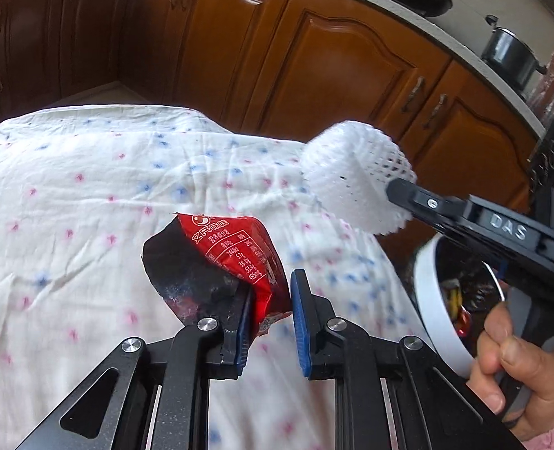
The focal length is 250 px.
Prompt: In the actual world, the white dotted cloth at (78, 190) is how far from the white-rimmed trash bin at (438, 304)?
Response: About 33.9 cm.

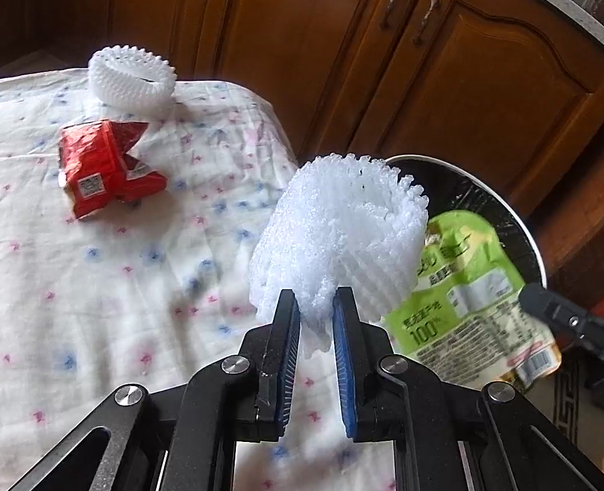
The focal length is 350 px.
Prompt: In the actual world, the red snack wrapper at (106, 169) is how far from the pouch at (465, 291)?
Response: About 23.1 cm.

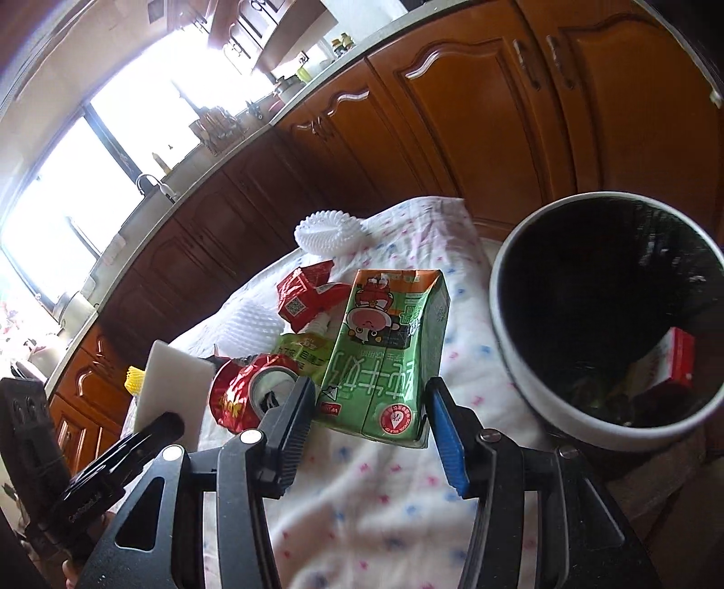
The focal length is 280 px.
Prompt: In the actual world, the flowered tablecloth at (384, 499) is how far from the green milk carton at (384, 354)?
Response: About 9.5 cm.

